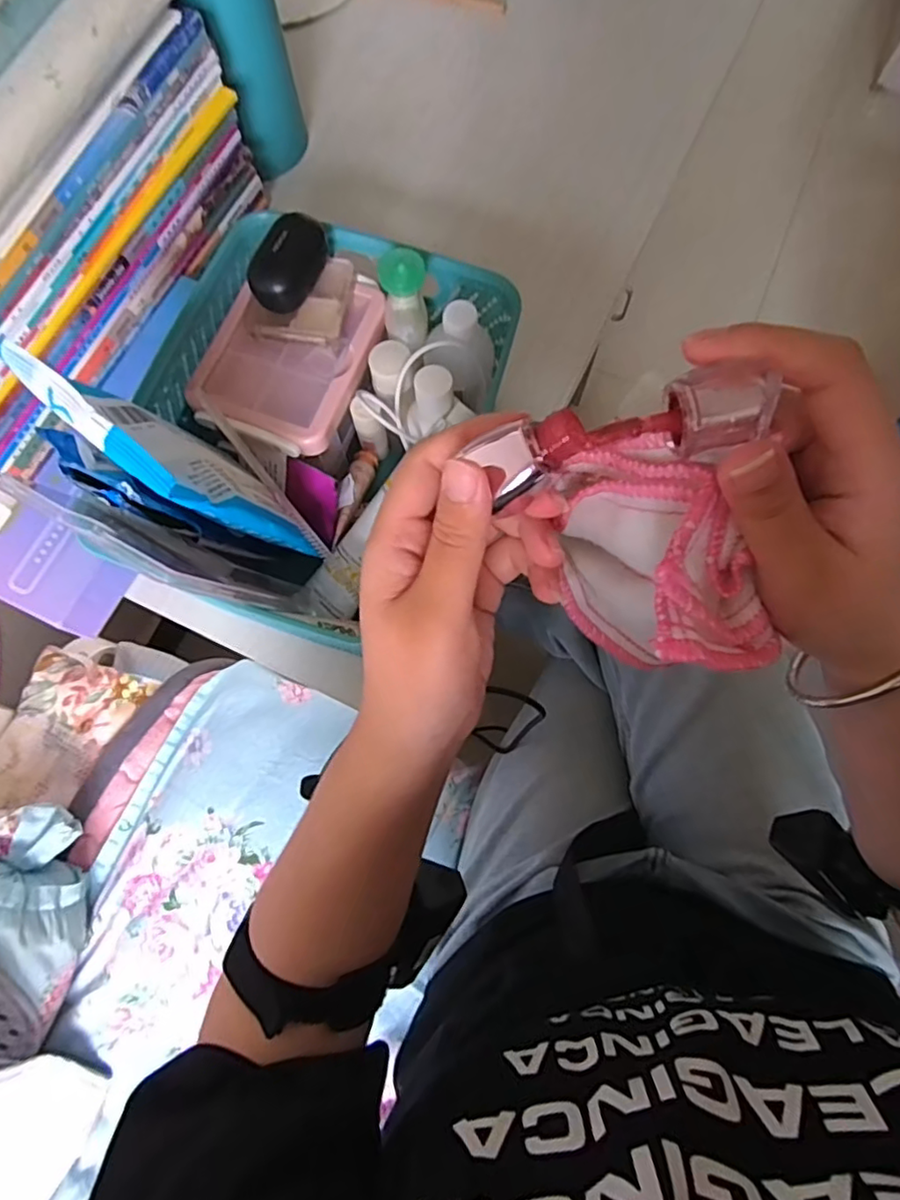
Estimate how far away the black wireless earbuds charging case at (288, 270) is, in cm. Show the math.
Edges: (314, 219), (263, 308)
Real span: about 6.1 cm
Span in pixels = sqrt((314 - 263)^2 + (308 - 219)^2) = 103 px
Focal length: about 610 px
Depth = focal length * real span / span in pixels = 610 * 6.1 / 103 = 36.1 cm
